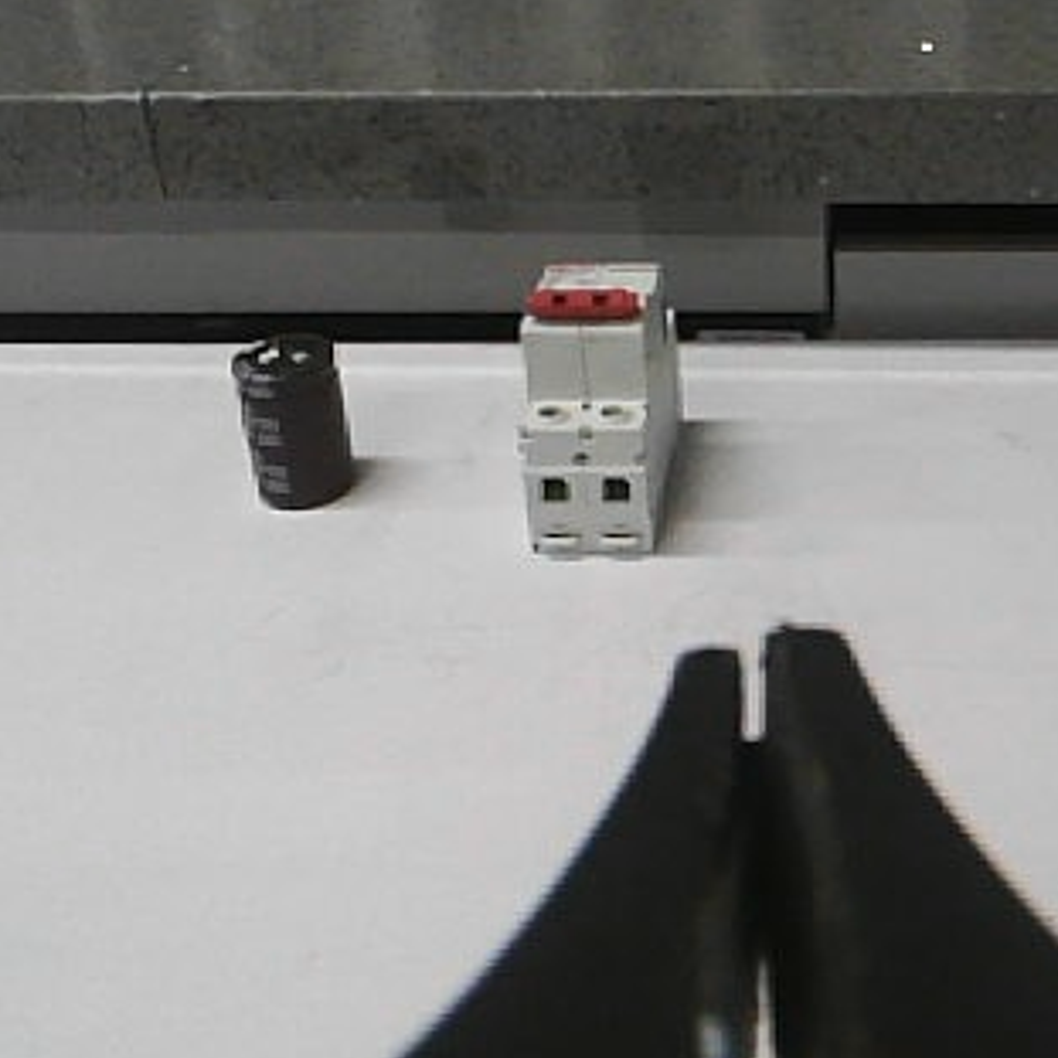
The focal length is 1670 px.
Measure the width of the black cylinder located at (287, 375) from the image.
~1.1 inches
